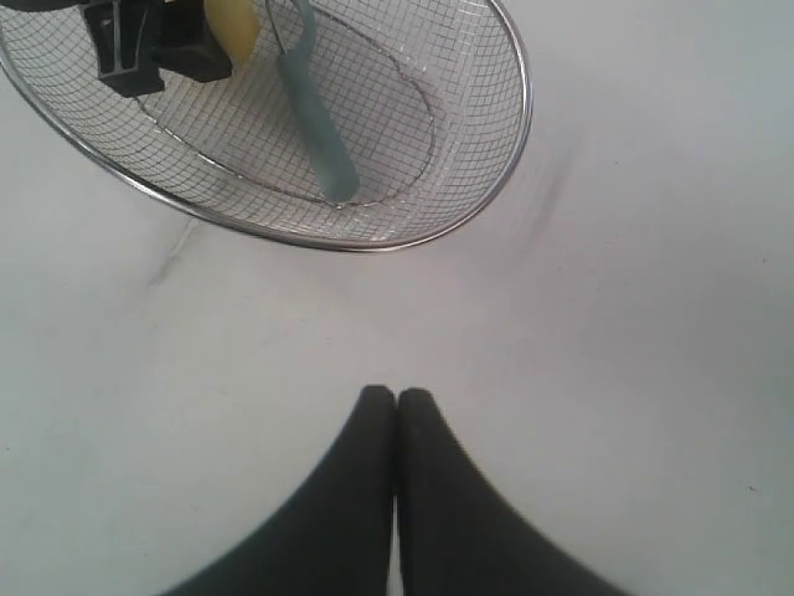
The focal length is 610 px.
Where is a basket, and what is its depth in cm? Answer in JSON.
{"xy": [525, 113], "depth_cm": 34.5}
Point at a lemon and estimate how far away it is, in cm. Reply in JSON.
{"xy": [230, 26], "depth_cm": 33.8}
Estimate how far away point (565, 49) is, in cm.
43.3
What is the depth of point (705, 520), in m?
0.37
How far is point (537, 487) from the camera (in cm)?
36.2
